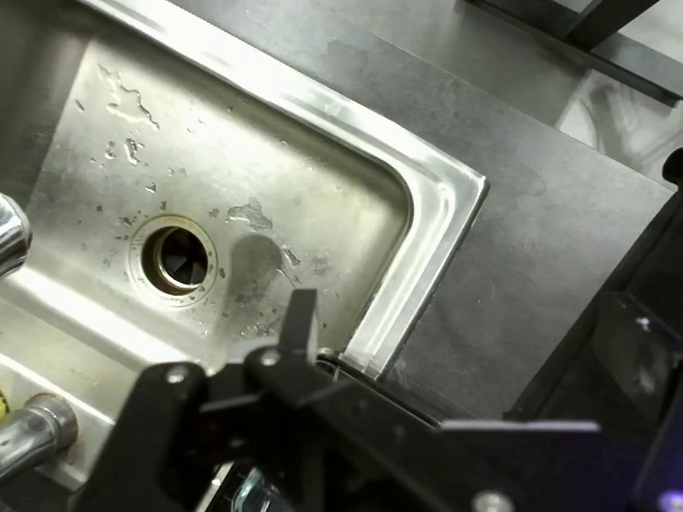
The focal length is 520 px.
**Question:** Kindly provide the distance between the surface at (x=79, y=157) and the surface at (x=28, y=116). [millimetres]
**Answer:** 68 mm

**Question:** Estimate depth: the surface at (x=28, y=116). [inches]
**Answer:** 25 in

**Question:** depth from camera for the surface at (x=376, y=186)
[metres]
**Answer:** 0.59 m

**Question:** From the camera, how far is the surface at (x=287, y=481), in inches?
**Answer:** 4 in

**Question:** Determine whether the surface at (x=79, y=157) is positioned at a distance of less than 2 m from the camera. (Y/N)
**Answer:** Y

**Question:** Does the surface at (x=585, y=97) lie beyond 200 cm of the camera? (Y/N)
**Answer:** N

